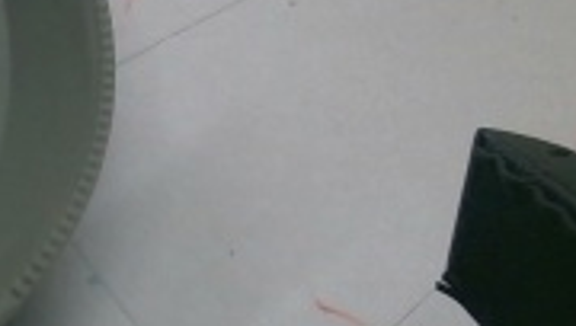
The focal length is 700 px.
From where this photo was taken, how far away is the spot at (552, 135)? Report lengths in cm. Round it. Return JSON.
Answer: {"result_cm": 21}
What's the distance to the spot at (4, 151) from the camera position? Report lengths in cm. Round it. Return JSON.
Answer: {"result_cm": 15}
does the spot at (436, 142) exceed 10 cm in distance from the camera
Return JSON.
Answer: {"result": true}
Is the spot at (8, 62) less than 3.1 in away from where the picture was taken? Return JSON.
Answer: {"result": false}
